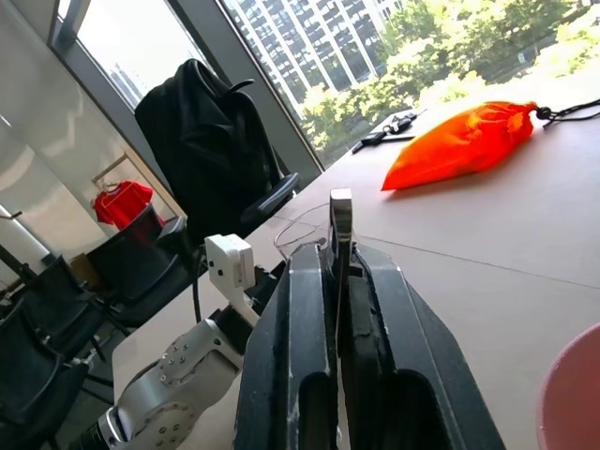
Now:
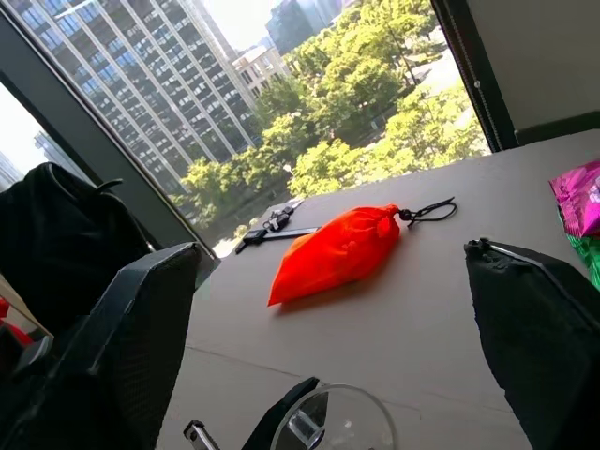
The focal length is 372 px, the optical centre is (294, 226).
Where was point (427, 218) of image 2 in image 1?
[569, 118]
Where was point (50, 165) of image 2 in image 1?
[195, 61]
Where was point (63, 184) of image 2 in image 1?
[204, 79]
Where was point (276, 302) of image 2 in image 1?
[389, 188]
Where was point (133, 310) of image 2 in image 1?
on the gripper
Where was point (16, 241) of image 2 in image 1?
[164, 128]
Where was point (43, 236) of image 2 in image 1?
[186, 125]
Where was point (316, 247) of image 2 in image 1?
[437, 136]
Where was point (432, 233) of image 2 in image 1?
[572, 134]
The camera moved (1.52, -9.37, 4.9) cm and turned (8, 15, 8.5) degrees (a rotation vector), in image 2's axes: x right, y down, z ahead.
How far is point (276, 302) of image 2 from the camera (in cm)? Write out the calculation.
In image 1: (389, 188)
Lens distortion: small
Without the rotation = (389, 188) rotated by (-8, -15, -8.5) degrees = (287, 235)
Disparity in y = 235 − 302 = -67 px
Pixels from centre = 235 − 226 = 9 px
Depth = (focal length × move down − pixels from centre × move ahead) / disparity = (372 × (-9.37) − 9 × 4.9) / (-67) = (-3485.64 − 44.1) / (-67) = -3529.74 / (-67) = 52.7 cm
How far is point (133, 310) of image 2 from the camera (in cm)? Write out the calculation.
In image 1: it moves with the camera, so can't triangulate
Depth by eye ≈ 6.4 cm
